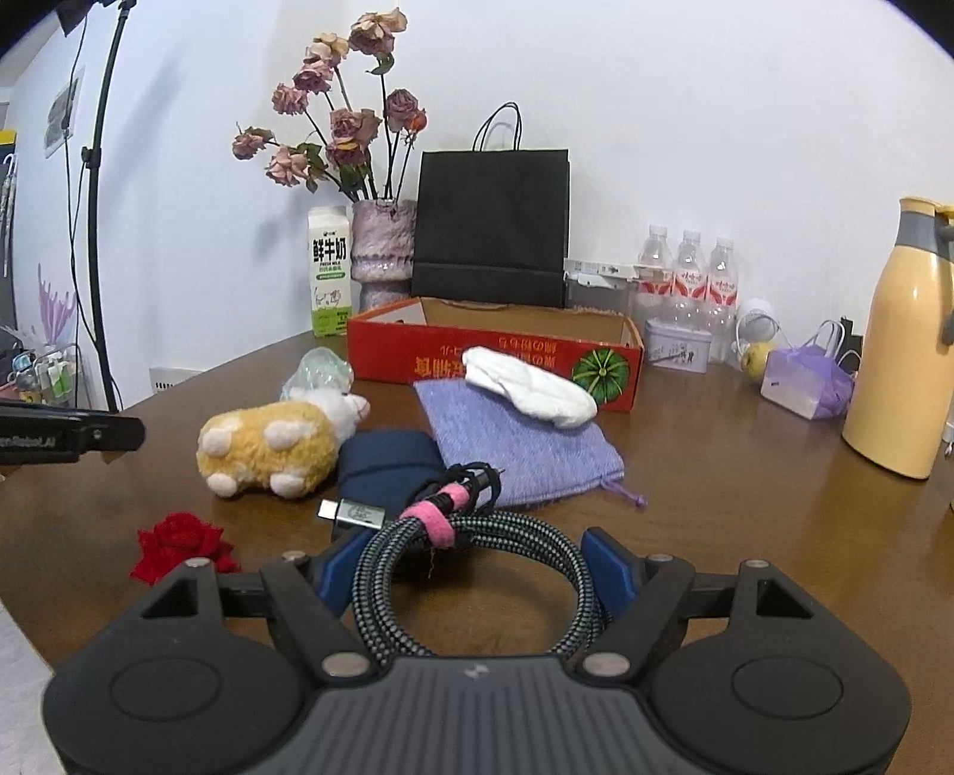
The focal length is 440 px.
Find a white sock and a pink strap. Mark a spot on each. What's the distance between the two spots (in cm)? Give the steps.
White sock: at (528, 388), depth ≈ 30.8 cm
Pink strap: at (436, 516), depth ≈ 14.9 cm
Offset in the image plane ≈ 7.6 cm
Depth offset = 30.8 − 14.9 = 15.9 cm
Distance = √(offset in the image plane² + depth offset²) = √(7.6² + 15.9²) = 17.6 cm
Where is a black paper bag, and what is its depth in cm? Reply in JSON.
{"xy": [492, 221], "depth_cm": 65.5}
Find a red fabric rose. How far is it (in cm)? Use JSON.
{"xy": [179, 540], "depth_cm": 17.8}
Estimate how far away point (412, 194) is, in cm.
77.5
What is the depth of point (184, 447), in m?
0.339
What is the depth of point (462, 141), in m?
0.707
